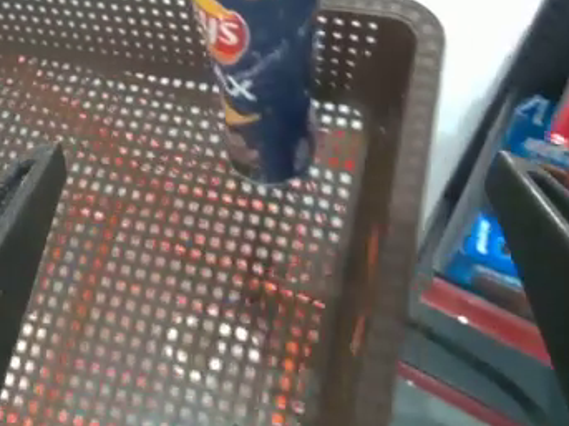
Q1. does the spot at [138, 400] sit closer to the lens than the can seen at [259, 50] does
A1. Nope

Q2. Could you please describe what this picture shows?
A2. A slightly blurry view between two dark gripper fingers shows a dark blue cylindrical container with a red and yellow logo in a brown perforated basket, with some blue and red packaged items off to the right.

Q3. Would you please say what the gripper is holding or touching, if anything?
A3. The gripper does not appear to be holding anything, as its fingers are wide apart with nothing gripped between them.

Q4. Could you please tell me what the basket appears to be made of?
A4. The basket appears to be made of plastic.

